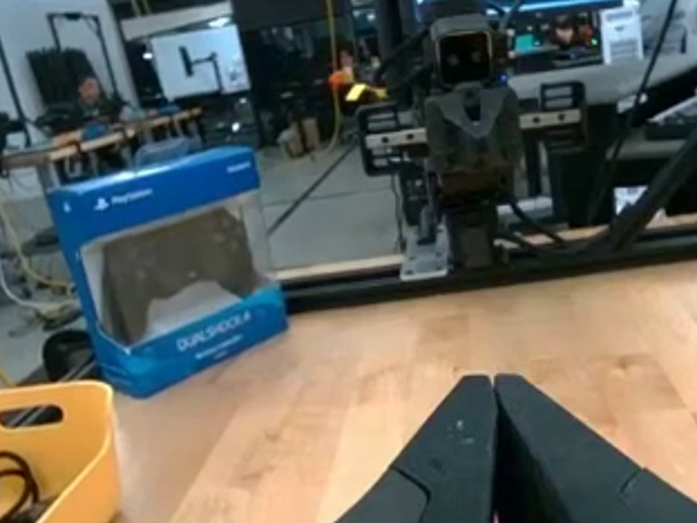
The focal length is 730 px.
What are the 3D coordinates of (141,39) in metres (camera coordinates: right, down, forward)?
(-1.544, -1.675, 5.722)

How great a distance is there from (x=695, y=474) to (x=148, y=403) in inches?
17.36

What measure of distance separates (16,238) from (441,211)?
13.596 ft

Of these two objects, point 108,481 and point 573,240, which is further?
point 573,240

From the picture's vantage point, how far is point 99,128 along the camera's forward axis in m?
5.254

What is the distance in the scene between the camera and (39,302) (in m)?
4.135

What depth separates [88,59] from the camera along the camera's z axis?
5.645m

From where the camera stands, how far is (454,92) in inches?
22.32

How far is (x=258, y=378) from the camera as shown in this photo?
2.079 ft

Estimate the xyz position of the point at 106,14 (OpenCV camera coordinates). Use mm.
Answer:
(-1806, -1853, 5728)

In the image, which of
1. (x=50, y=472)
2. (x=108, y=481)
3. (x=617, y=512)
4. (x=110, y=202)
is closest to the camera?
(x=617, y=512)

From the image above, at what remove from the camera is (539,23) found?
4.489 ft

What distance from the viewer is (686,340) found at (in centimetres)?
54.0

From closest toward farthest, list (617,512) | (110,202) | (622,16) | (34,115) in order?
(617,512) < (110,202) < (622,16) < (34,115)

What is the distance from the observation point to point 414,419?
1.674 feet

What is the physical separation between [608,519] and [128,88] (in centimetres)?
610.4

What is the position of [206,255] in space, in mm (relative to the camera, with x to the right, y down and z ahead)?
(-130, -4, 690)

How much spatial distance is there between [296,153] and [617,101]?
5.175 metres

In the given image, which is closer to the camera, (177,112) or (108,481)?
(108,481)

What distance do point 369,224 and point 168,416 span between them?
391.1cm

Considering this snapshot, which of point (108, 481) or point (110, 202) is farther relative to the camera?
point (110, 202)

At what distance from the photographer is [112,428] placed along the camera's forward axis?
44.9 cm

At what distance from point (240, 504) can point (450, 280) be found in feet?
1.219
